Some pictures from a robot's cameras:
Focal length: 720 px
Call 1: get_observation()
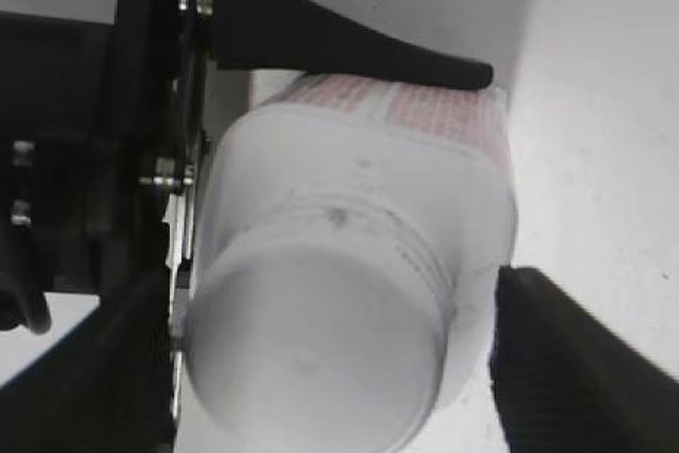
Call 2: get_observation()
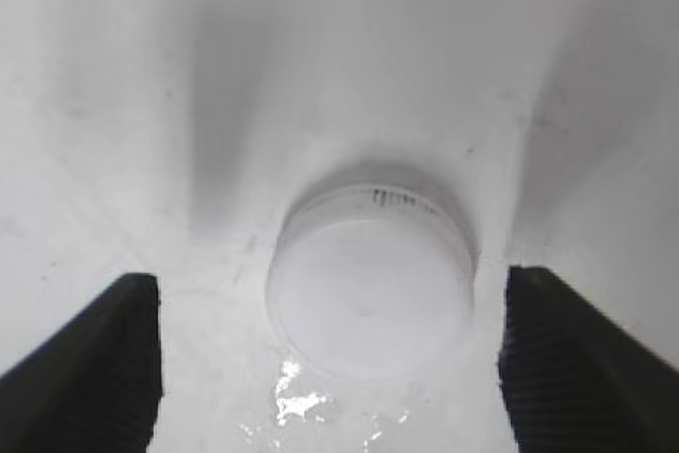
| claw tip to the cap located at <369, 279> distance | 0.013m |
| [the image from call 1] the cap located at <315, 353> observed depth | 0.100m |
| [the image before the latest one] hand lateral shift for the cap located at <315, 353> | left by 0.003m |
